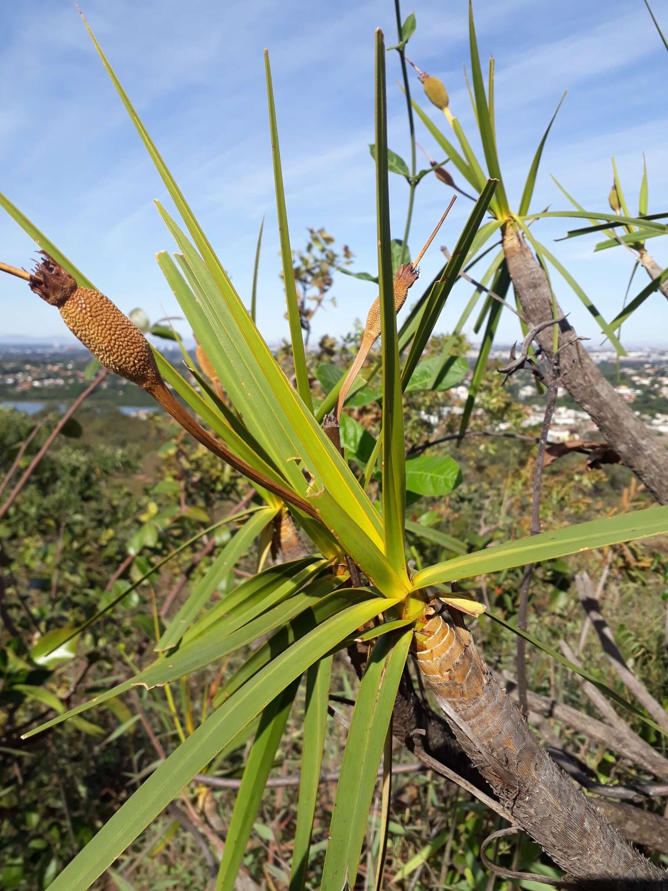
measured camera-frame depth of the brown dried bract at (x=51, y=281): 18.7 centimetres
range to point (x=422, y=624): 22.2 centimetres
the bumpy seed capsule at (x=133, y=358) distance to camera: 19.4 centimetres
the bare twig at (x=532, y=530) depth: 28.9 centimetres
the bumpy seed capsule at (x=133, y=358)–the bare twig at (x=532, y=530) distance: 19.7 centimetres
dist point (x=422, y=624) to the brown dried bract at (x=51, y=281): 17.0 centimetres
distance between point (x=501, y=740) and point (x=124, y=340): 18.7 centimetres
